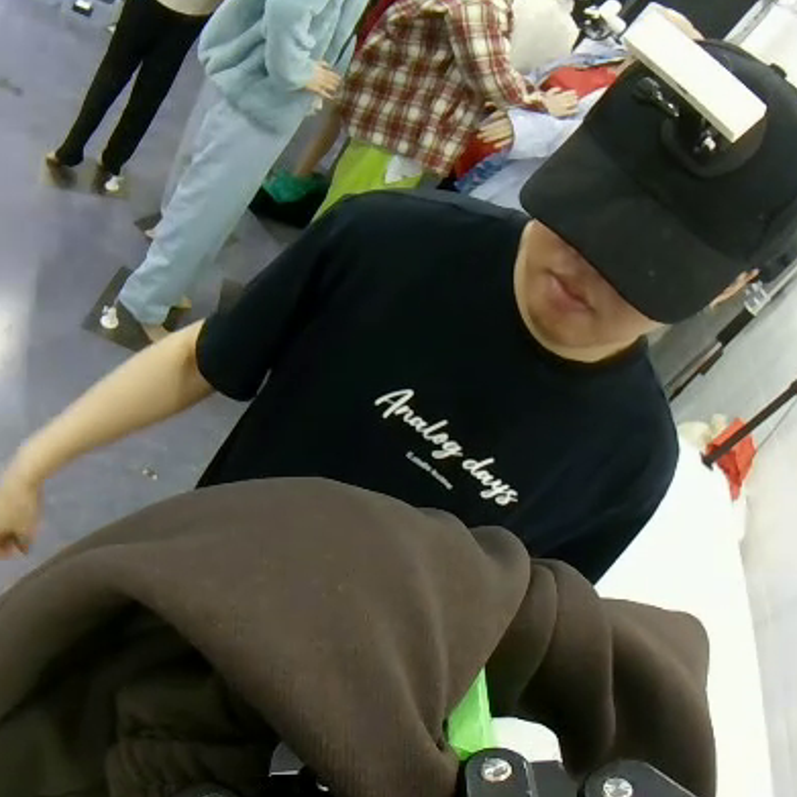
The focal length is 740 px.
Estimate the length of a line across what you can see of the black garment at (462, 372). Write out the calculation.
True size ≈ 44.4 cm
Edges: (222, 313), (671, 424)
Size in pixels = √((671 − 222)² + (424 − 313)²) = 463 px
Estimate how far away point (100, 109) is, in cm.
237.4
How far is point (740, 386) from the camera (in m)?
2.794
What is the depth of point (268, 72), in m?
1.529
